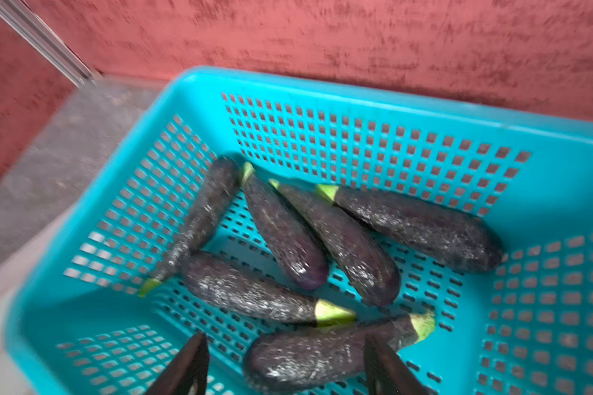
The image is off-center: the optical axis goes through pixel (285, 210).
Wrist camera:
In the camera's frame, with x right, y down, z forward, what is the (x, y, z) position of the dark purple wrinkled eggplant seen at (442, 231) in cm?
(11.9, 1.8, 19.3)

